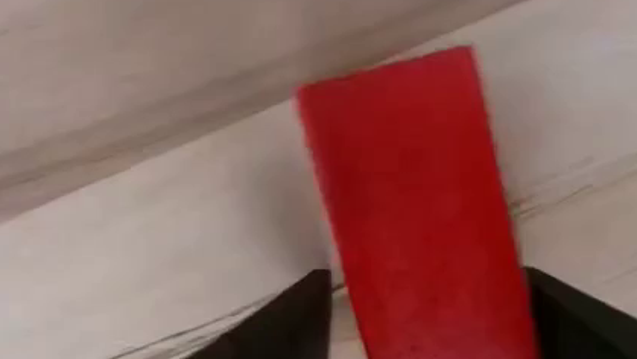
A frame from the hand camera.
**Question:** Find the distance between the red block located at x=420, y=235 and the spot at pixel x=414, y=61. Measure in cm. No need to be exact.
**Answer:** approx. 3 cm

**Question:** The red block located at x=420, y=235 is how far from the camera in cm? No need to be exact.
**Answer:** approx. 8 cm

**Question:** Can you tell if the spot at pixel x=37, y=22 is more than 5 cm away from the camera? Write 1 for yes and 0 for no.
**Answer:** 1

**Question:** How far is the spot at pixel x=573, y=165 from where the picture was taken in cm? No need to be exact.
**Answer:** approx. 10 cm

